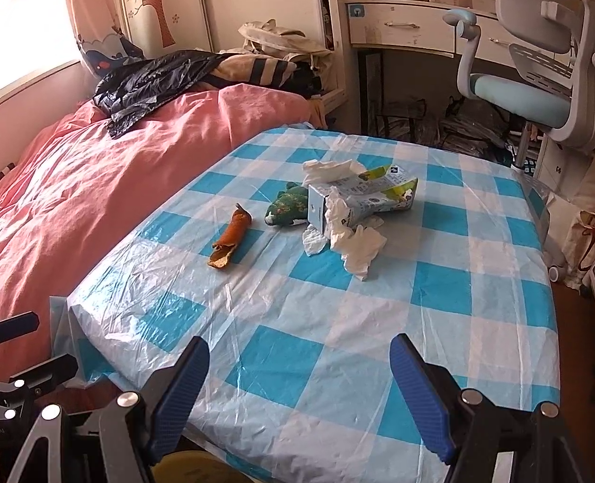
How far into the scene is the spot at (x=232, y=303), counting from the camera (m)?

0.245 meters

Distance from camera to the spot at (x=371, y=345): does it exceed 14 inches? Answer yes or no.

No

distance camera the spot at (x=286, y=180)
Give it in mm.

408 millimeters

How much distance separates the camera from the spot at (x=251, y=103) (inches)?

24.9 inches

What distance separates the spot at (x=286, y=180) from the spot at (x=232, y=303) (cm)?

21.9 centimeters

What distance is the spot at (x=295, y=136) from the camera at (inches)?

21.2 inches

